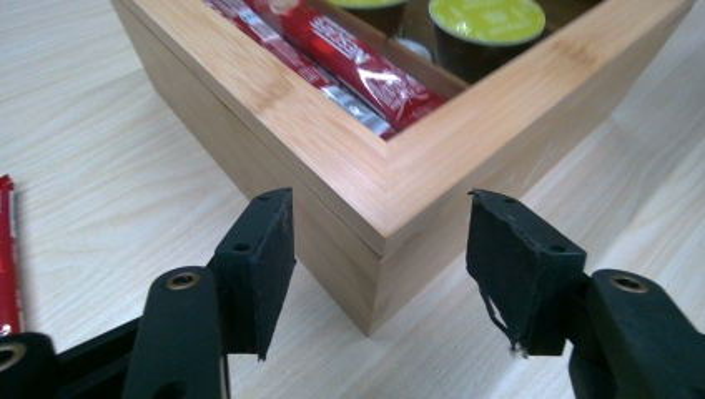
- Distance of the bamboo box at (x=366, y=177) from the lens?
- Maybe 4.0 inches.
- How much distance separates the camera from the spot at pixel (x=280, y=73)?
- 5.1 inches.
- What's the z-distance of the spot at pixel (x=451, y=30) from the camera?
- The depth is 6.2 inches.
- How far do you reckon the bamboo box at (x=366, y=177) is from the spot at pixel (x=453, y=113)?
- approx 1.5 inches
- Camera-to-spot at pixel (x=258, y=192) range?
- That's 6.8 inches.
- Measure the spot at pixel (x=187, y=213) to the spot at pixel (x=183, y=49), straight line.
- They're about 3.6 inches apart.
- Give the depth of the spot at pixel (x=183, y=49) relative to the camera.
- I'd say 5.6 inches.
